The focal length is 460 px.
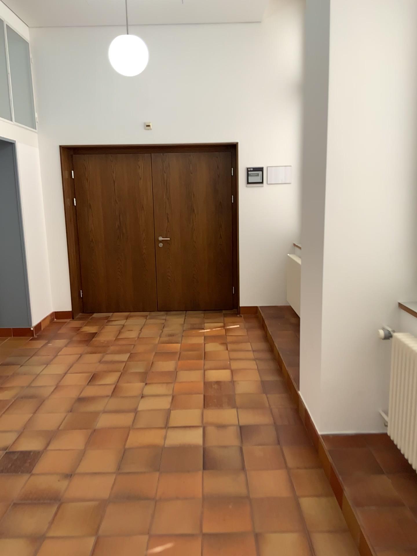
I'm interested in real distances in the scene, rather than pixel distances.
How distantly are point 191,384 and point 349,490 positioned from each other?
1773 mm

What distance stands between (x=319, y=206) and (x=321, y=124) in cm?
47

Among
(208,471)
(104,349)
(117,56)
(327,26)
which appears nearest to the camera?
(327,26)

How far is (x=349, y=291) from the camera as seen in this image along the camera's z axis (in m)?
2.72

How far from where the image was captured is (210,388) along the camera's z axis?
374 centimetres

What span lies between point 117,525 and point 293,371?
2.13 meters

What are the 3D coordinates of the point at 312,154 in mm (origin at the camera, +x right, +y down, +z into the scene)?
(621, -695, 2727)

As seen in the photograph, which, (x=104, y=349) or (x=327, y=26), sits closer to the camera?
(x=327, y=26)

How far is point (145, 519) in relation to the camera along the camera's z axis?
2.27 meters

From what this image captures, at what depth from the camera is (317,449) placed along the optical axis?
9.18 ft

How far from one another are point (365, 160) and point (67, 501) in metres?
2.44

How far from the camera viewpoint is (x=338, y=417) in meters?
2.85

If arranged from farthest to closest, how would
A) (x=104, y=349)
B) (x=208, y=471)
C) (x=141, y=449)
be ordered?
(x=104, y=349) → (x=141, y=449) → (x=208, y=471)

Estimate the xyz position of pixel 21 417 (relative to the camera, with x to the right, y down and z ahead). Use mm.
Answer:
(-1329, 1037, 3301)

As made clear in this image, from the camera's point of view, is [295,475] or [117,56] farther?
[117,56]

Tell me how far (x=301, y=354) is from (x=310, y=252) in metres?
0.66

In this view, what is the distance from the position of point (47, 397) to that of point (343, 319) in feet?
7.65

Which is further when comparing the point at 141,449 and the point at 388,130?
the point at 141,449

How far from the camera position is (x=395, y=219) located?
2.65 m

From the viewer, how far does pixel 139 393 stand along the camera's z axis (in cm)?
368

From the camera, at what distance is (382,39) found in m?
2.47

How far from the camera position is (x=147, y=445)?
2.92 meters

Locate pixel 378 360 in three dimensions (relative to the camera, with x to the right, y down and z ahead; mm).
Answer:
(1029, 536, 2791)
